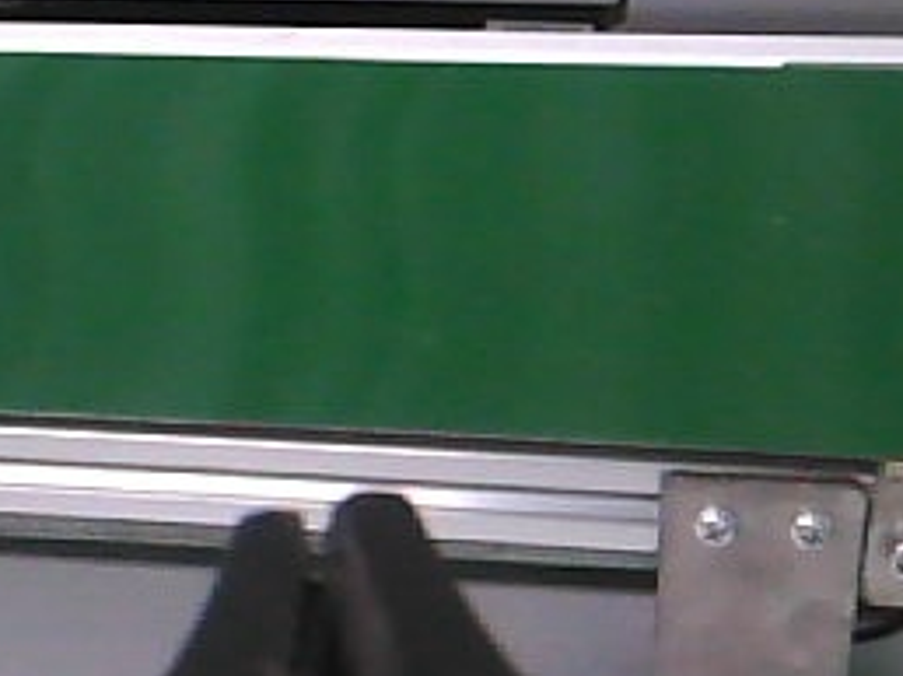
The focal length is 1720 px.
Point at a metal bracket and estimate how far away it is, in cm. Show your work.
Location: (757, 544)
Endpoints: (660, 618), (852, 627)
Apparent size = √((852 - 660)² + (627 - 618)²) = 192 px
Real size ≈ 3.2 cm
Distance = focal length · real size / apparent size = 1720 · 3.2 / 192 = 28.7 cm
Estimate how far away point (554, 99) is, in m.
0.403
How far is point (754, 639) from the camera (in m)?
0.300
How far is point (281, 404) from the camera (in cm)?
30.5
